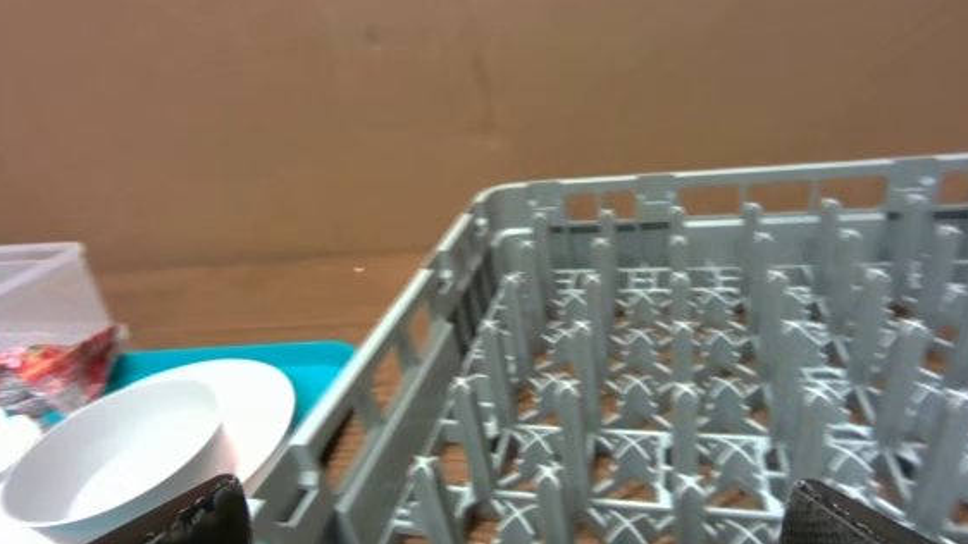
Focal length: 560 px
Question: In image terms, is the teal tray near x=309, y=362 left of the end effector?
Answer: yep

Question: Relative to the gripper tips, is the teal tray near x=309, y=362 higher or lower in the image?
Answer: higher

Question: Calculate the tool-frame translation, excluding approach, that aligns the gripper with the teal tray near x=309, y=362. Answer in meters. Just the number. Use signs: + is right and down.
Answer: [-0.173, 0.168]

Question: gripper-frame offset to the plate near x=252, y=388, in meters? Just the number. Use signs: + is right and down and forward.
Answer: [-0.200, 0.163, 0.284]

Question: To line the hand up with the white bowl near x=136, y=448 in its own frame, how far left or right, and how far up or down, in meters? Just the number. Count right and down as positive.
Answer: [-0.261, 0.179]

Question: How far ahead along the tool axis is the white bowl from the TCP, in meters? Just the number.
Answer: 0.232

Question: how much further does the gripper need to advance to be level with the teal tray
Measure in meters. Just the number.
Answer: 0.331

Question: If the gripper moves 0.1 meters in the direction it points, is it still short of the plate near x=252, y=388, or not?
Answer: yep

